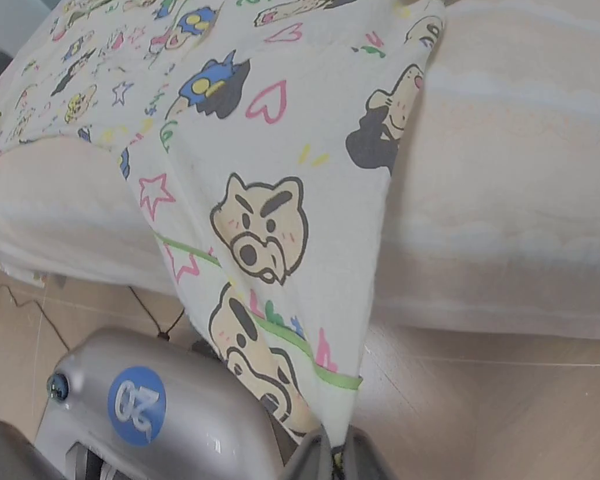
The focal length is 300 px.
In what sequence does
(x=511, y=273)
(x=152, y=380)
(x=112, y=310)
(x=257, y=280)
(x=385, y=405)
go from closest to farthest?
1. (x=257, y=280)
2. (x=511, y=273)
3. (x=152, y=380)
4. (x=385, y=405)
5. (x=112, y=310)

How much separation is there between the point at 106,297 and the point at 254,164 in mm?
776

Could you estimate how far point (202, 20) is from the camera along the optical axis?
0.195 m

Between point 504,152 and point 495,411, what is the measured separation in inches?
19.09

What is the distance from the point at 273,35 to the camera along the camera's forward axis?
0.144 meters

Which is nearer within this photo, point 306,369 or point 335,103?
point 306,369

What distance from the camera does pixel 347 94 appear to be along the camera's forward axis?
0.371 ft

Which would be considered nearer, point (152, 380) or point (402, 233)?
point (402, 233)

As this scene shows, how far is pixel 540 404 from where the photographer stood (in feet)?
1.195

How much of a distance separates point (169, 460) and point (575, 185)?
41.6 cm

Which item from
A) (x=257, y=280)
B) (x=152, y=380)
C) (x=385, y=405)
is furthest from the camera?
(x=385, y=405)

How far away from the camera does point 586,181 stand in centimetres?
9.8

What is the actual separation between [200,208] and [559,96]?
0.174 metres

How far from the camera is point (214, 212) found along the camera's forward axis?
0.121 meters

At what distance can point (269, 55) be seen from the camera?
13.8cm

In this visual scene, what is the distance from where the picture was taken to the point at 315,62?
0.412 ft

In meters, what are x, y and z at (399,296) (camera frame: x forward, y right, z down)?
(0.178, 0.062, 0.034)

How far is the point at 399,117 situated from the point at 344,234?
2.06 inches

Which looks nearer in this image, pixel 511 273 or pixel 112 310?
pixel 511 273

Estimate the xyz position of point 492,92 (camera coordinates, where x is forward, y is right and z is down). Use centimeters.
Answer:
(11.8, 8.8, -7.2)

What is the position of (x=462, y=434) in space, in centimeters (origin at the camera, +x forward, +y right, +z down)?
(39.3, 26.9, 32.0)

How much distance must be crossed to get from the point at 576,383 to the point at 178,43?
27.46 inches

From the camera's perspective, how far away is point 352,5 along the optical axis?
5.29 inches
